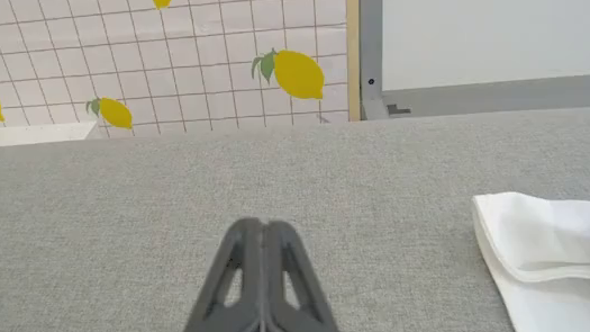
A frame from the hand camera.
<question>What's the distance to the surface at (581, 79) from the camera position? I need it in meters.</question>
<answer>Depth: 1.151 meters.</answer>
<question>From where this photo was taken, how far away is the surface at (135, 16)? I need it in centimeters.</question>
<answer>90.2 centimeters or so.</answer>
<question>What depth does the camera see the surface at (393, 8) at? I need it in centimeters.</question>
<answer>Depth: 107.4 centimeters.</answer>
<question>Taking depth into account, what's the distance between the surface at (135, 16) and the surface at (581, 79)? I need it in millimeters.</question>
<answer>Roughly 864 millimeters.</answer>
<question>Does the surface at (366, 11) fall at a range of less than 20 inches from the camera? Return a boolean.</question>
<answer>False</answer>
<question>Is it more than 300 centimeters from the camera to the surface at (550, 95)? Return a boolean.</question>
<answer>False</answer>
